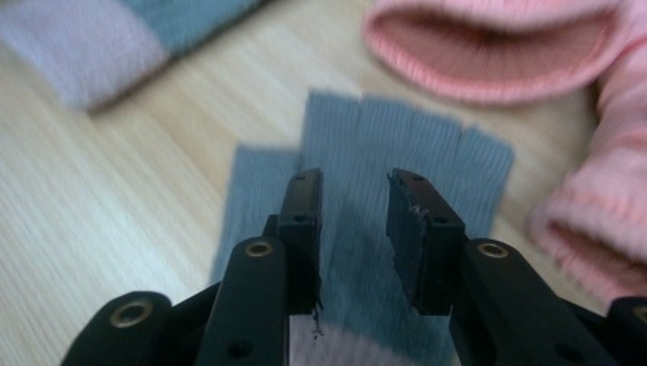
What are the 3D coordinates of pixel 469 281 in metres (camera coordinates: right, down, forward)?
(0.028, 0.019, 0.063)

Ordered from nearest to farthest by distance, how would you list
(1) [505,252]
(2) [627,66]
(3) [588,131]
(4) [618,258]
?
(1) [505,252], (4) [618,258], (2) [627,66], (3) [588,131]

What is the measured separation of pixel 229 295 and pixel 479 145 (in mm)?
122

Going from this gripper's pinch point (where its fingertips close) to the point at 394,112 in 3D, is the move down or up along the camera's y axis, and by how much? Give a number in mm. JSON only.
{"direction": "up", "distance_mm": 37}

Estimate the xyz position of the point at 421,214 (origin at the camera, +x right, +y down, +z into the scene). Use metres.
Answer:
(0.022, 0.007, 0.075)

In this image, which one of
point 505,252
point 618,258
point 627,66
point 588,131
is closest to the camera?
point 505,252

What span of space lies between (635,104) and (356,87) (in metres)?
0.109

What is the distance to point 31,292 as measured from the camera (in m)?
0.130

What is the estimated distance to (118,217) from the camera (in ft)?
0.464

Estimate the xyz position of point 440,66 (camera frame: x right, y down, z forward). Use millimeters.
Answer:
(52, -52, 147)

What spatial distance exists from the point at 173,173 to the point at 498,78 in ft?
0.492

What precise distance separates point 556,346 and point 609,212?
0.070 m

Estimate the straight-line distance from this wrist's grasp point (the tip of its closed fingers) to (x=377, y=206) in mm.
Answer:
13

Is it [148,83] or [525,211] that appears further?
[148,83]

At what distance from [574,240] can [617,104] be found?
0.059 metres

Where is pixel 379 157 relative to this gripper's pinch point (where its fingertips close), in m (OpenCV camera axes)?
(0.013, -0.016, 0.018)

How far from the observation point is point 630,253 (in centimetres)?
9.2

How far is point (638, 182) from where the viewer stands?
9.5cm

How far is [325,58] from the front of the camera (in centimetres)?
17.3

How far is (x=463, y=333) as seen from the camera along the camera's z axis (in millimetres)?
64

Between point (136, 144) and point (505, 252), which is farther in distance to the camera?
point (136, 144)

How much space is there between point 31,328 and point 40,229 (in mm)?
40

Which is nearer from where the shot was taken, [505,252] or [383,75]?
[505,252]

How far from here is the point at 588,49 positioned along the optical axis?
5.21 inches

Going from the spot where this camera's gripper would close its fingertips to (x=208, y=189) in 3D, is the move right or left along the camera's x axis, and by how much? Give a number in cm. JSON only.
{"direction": "left", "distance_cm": 5.9}

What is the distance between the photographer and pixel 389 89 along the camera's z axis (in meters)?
0.165

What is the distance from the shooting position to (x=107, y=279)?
132mm
